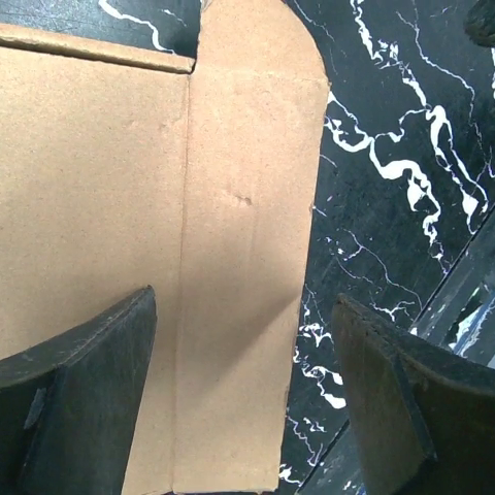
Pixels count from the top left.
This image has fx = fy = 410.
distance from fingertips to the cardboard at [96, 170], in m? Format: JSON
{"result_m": 0.067}
